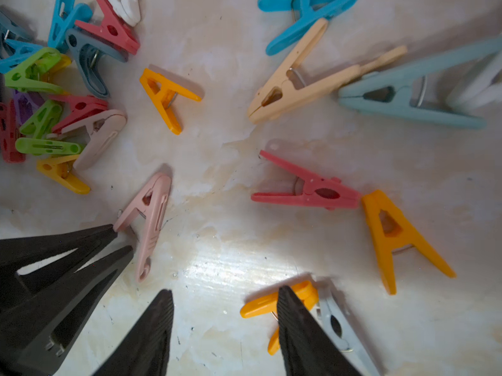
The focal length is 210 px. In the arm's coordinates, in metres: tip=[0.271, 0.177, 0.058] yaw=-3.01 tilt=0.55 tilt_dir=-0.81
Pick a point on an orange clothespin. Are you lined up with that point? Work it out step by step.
Orange clothespin: at (401, 236)
Where the gripper would land: (254, 261)
Offset right in the image ≈ 0.078 m
Offset up in the image ≈ 0.026 m
Image right, in the arm's axes = (cos(yaw), sin(yaw)) = (cos(-3.01), sin(-3.01)) = (-0.991, -0.131)
Image up, in the arm's axes = (-sin(yaw), cos(yaw)) = (0.131, -0.991)
Move = offset right × image right + offset up × image up = 0.078 × (-0.991, -0.131) + 0.026 × (0.131, -0.991) = (-0.074, -0.036) m
New position = tip + move = (0.271, 0.177) + (-0.074, -0.036) = (0.197, 0.141) m
Distance to move = √((-0.074)² + (-0.036)²) = 0.082 m
Lined up (within 0.02 m)? 0.082 ≥ 0.02, so no
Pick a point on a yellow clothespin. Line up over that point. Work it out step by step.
Yellow clothespin: at (162, 94)
Where the gripper would land: (254, 261)
Offset right in the image ≈ -0.062 m
Offset up in the image ≈ 0.106 m
Image right, in the arm's axes = (cos(yaw), sin(yaw)) = (cos(-3.01), sin(-3.01)) = (-0.991, -0.131)
Image up, in the arm's axes = (-sin(yaw), cos(yaw)) = (0.131, -0.991)
Move = offset right × image right + offset up × image up = -0.062 × (-0.991, -0.131) + 0.106 × (0.131, -0.991) = (0.075, -0.097) m
New position = tip + move = (0.271, 0.177) + (0.075, -0.097) = (0.346, 0.080) m
Distance to move = √(0.075² + (-0.097)²) = 0.123 m
Lined up to begin with (within 0.02 m)? 0.123 ≥ 0.02, so no
